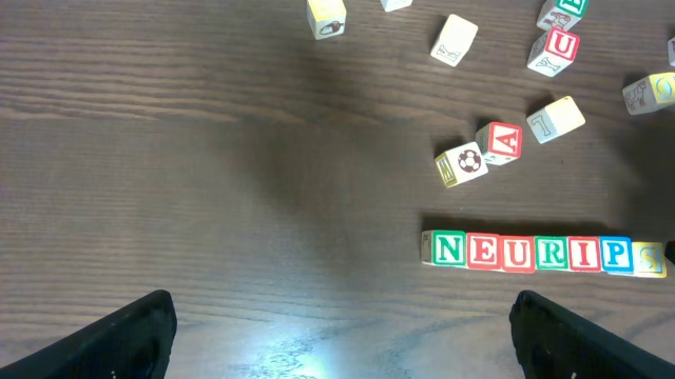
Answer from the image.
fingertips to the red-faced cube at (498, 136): 26.6 cm
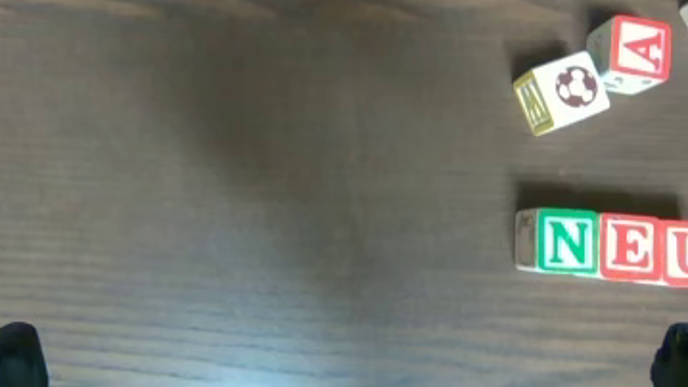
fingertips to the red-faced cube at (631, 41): 26.7 cm
